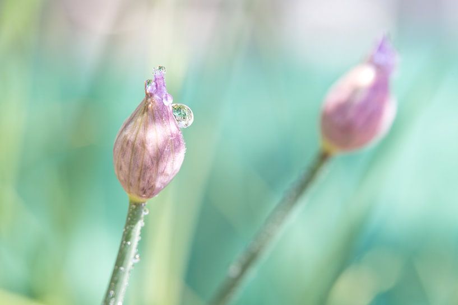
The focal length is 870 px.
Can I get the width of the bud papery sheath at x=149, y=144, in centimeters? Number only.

1.0

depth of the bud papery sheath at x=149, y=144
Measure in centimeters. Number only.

12.2

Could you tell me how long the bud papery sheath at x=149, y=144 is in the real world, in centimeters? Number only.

1.9

